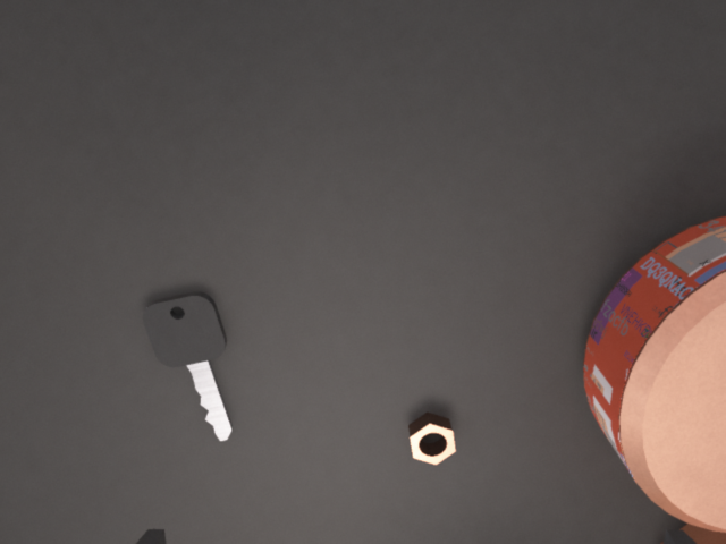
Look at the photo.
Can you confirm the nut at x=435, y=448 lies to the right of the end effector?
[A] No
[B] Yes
[B] Yes
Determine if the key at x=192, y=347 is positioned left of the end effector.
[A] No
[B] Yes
[B] Yes
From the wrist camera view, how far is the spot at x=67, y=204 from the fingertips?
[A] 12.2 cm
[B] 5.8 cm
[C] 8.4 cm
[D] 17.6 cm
[A] 12.2 cm
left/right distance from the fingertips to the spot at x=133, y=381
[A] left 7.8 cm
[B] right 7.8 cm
[A] left 7.8 cm
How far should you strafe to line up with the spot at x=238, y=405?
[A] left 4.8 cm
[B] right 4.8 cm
[A] left 4.8 cm
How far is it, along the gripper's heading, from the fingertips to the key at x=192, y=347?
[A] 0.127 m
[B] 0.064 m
[B] 0.064 m
